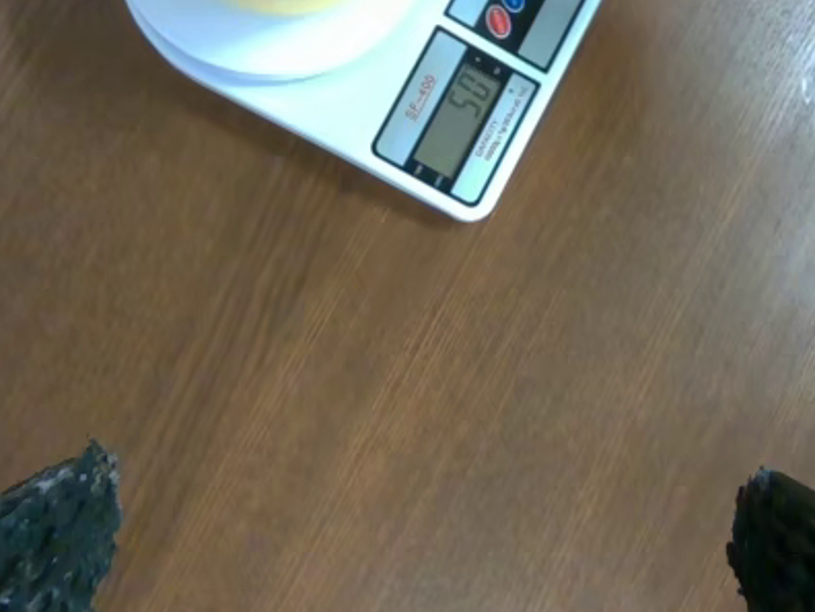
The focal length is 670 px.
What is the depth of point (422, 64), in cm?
30.7
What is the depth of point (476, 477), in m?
0.310
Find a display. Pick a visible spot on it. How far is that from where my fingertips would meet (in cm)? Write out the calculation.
Where the fingertips would meet: pixel (430, 502), depth: about 9.5 cm
Display: pixel (457, 122), depth: about 30.8 cm
Ahead = object depth - fingertip depth = 30.8 - 9.5 = 21.3 cm
Right of the fingertips: about 1.0 cm
Down from the fingertips: about -9.9 cm
Distance = sqrt(ahead^2 + right^2 + down^2) = sqrt(21.3^2 + 1.0^2 + (-9.9)^2) = 23.5 cm
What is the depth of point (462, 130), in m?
0.308
